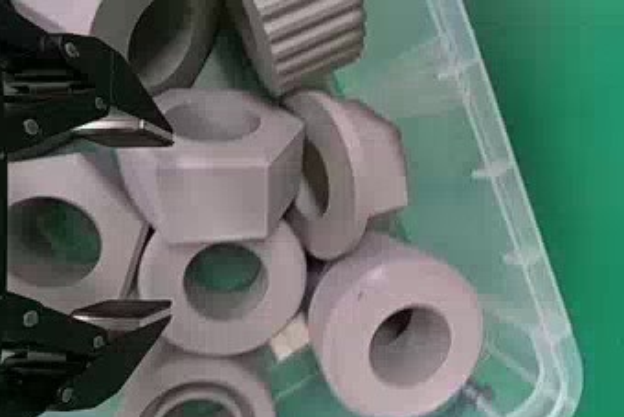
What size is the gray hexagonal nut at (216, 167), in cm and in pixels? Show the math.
True size ~ 9.1 cm
Edge pixels: (122, 167), (300, 167)
Size in pixels = 300 - 122 = 178 px
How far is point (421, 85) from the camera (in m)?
0.190
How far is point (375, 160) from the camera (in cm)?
21.7
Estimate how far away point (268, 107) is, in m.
0.227
